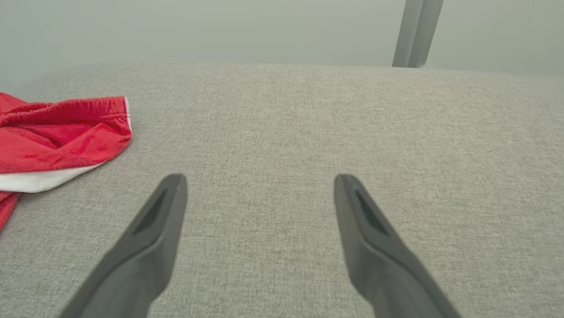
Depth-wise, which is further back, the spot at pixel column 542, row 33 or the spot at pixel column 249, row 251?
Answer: spot at pixel column 542, row 33
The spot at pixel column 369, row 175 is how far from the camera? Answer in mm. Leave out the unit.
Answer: 257
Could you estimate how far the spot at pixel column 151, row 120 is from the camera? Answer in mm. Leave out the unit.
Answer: 307
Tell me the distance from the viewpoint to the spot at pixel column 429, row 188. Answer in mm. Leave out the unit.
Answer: 250
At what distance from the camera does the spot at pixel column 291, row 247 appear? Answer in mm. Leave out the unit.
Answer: 208
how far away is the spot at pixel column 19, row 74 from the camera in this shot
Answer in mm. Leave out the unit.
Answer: 719
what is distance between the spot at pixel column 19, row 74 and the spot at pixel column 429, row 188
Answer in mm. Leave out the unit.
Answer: 814
